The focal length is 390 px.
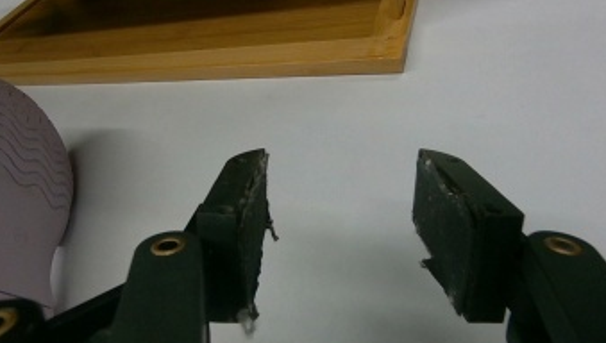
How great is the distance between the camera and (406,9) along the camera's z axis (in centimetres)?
21.4

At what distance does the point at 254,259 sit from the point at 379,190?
8.5 centimetres

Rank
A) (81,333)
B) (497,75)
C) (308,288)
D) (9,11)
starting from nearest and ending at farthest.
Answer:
(81,333)
(308,288)
(497,75)
(9,11)

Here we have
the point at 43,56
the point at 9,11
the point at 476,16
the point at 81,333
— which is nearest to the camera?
the point at 81,333

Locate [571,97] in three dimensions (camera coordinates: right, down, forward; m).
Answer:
(0.112, -0.031, 0.158)

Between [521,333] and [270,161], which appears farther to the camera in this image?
[270,161]

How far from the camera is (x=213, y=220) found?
2.97 inches

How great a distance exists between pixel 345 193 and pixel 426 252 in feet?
0.134

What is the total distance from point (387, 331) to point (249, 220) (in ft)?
0.235

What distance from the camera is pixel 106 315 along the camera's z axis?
7.0cm

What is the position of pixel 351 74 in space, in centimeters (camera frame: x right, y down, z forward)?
(2.6, -5.3, 20.7)

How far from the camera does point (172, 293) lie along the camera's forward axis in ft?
0.203

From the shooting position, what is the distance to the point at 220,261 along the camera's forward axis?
0.077m

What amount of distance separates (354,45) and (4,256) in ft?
0.597

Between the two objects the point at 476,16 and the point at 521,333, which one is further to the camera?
the point at 476,16

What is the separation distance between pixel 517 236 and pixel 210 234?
0.187ft

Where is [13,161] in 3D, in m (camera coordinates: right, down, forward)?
(-0.127, -0.004, 0.171)

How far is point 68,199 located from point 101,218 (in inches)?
0.93

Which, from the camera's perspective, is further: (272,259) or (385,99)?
(385,99)

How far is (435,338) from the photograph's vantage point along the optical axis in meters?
0.121

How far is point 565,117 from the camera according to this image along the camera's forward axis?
154 mm

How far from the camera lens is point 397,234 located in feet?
0.478

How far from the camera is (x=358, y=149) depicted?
17.6 centimetres
